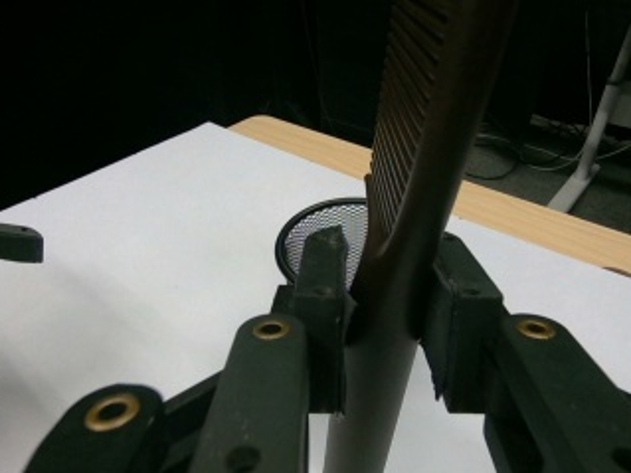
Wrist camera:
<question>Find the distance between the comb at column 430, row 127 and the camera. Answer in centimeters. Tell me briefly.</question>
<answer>6.8 cm.</answer>
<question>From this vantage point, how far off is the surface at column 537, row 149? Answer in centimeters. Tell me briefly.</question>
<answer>Around 179.4 cm.</answer>
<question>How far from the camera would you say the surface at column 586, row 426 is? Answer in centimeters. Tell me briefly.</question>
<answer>The camera is 4.9 cm from the surface at column 586, row 426.</answer>
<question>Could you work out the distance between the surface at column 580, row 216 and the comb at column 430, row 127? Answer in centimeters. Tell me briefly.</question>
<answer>That's roughly 162.4 cm.</answer>
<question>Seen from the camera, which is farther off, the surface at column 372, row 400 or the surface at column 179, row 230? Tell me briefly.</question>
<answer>It's the surface at column 179, row 230.</answer>
